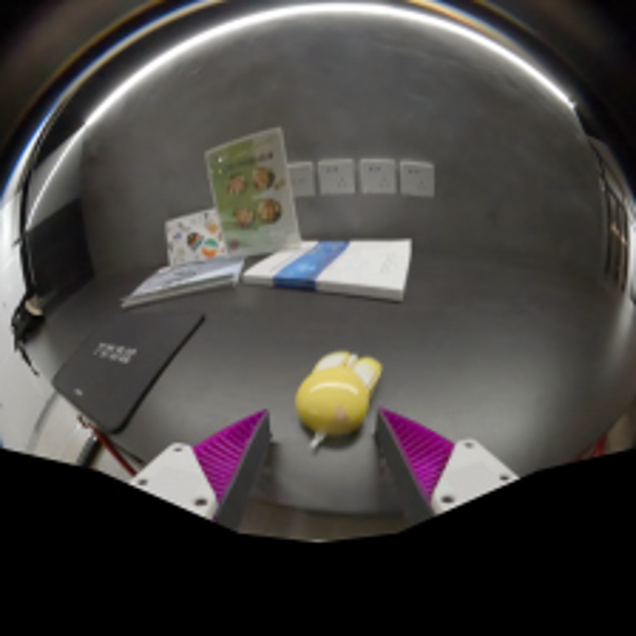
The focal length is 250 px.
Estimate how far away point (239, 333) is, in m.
0.330
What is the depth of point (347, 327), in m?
0.322
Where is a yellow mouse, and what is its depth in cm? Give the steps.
Location: (336, 396)
Opposite edges: (305, 384), (364, 413)
Size in pixels = √((364 − 305)² + (413 − 384)²) = 66 px
True size ≈ 5.1 cm
Depth = focal length × true size / size in pixels = 250 × 5.1 / 66 = 19.3 cm
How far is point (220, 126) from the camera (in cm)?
50.1
